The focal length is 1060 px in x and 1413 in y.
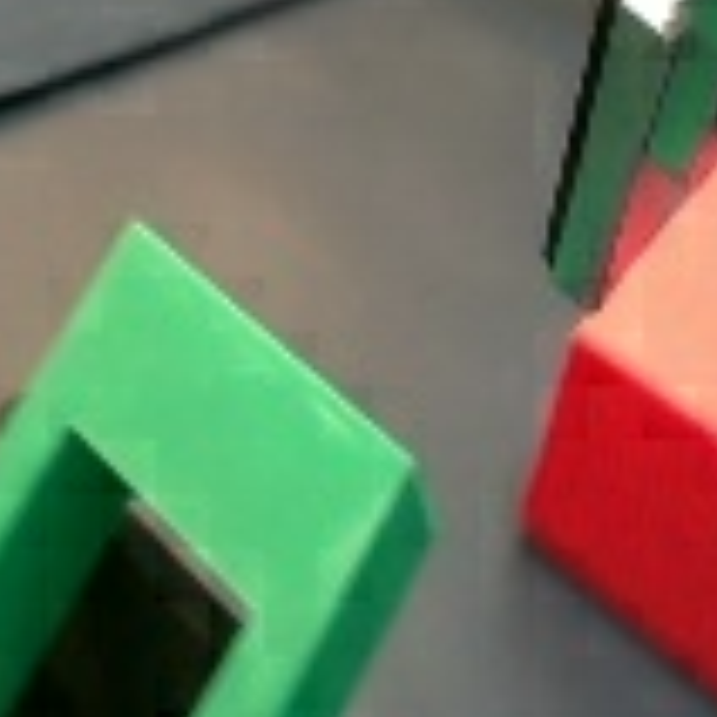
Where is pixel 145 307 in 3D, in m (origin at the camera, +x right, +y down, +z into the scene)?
(-0.036, -0.007, 0.177)

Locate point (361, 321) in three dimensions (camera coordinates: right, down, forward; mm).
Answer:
(1, -10, 353)

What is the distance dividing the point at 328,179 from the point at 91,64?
0.330 ft

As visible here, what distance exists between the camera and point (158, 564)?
198mm

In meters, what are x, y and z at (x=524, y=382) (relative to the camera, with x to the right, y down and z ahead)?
(0.054, 0.005, 0.354)

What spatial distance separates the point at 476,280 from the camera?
38.7cm

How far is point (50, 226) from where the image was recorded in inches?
13.54

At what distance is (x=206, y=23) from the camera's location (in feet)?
1.510

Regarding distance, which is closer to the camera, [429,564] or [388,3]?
[429,564]

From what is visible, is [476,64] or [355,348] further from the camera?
[476,64]

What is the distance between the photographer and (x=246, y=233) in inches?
14.59

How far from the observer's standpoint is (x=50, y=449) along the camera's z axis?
0.174m

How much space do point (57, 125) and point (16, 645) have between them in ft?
0.750

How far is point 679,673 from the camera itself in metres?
0.286

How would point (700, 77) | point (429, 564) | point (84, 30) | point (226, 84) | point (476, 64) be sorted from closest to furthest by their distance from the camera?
point (700, 77) < point (429, 564) < point (84, 30) < point (226, 84) < point (476, 64)

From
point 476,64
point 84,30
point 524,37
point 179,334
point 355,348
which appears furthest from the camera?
point 524,37

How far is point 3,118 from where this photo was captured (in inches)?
14.93

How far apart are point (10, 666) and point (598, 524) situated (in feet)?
0.526

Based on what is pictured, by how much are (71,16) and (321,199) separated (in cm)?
11.4

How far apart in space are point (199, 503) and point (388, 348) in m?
0.187

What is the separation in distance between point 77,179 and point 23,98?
4.7 cm

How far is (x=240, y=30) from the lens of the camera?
18.75 inches
